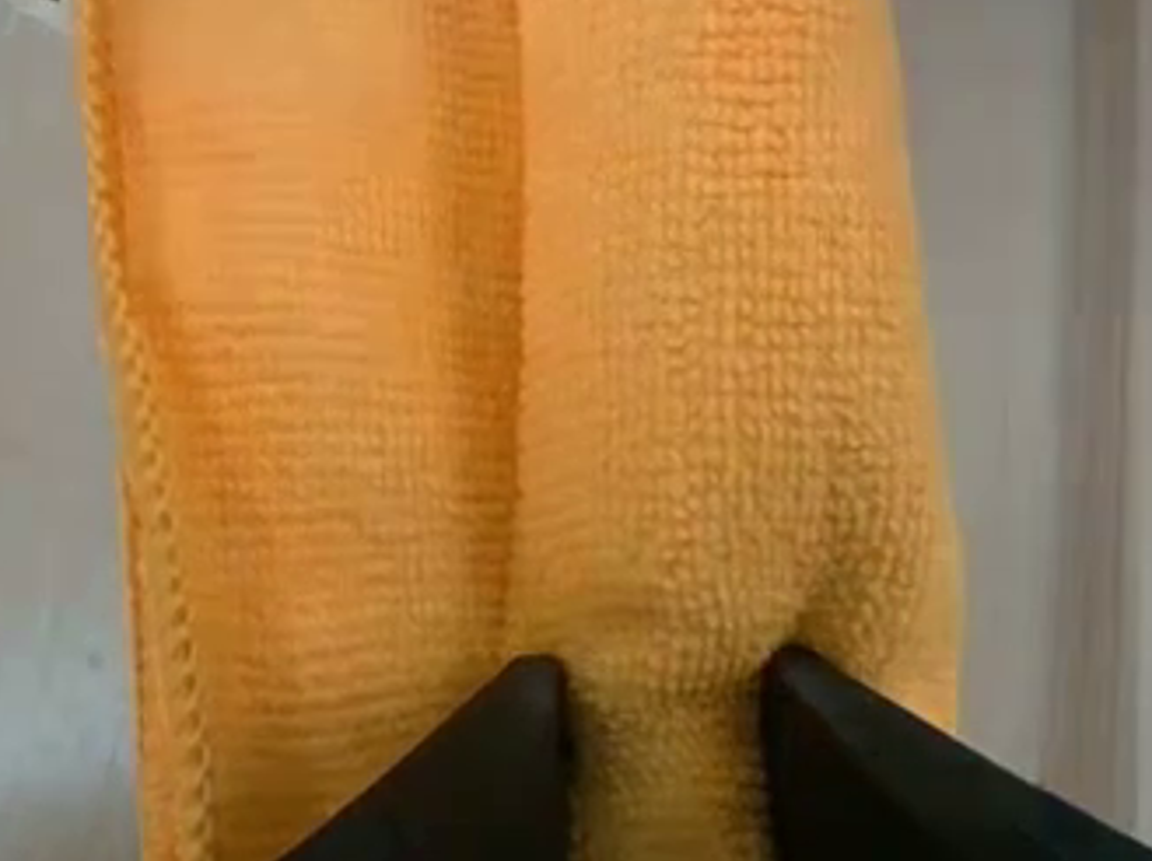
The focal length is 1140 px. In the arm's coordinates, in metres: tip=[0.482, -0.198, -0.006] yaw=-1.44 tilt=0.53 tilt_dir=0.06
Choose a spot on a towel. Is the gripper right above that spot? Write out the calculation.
Towel: at (663, 645)
Going straight down, the gripper lands at: (650, 707)
Gap right in the image ≈ 0.000 m
Gap up in the image ≈ 0.006 m
Image right, in the arm's axes = (cos(yaw), sin(yaw)) = (cos(-1.44), sin(-1.44)) = (0.130, -0.991)
Image up, in the arm's axes = (-sin(yaw), cos(yaw)) = (0.991, 0.130)
Move = gap right * image right + gap up * image up = 0.000 * (0.130, -0.991) + 0.006 * (0.991, 0.130) = (0.006, 0.001) m
New position = tip + move = (0.482, -0.198) + (0.006, 0.001) = (0.488, -0.197) m
Distance to move = sqrt(0.006^2 + 0.001^2) = 0.006 m
Lined up (within 0.02 m)? 0.006 < 0.02, so yes
